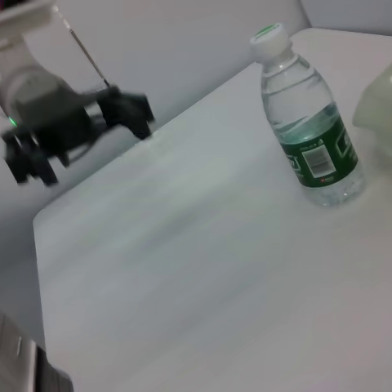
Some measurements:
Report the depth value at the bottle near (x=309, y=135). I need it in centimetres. 44.3
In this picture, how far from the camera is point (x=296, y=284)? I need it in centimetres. 43.1
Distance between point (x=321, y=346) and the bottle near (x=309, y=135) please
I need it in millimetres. 180
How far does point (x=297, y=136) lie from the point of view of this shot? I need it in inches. 17.5
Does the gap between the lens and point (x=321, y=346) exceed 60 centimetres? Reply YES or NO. NO
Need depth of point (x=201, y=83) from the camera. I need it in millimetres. 890
